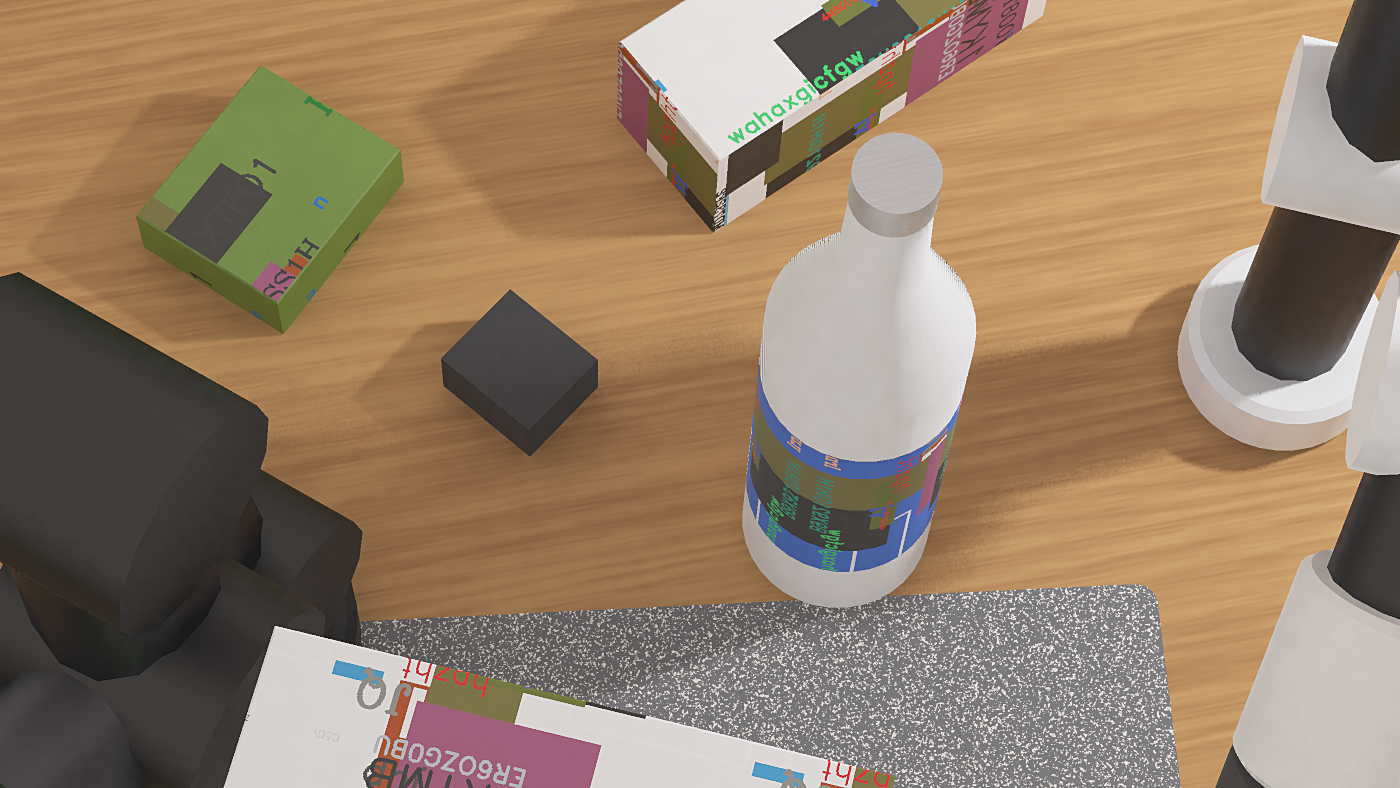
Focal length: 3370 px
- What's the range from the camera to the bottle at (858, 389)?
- It's 1.18 m away.
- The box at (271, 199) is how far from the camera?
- 1.39 m or so.
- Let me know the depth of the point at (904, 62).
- Maybe 1.41 m.
